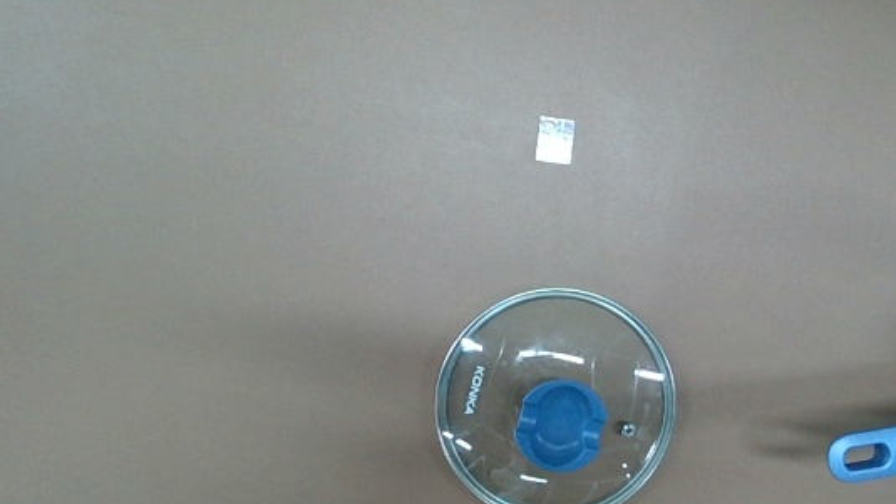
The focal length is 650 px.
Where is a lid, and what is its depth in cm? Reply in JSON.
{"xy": [556, 384], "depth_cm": 41.1}
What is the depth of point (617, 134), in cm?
44.9
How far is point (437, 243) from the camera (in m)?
0.45
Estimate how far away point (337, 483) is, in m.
0.47
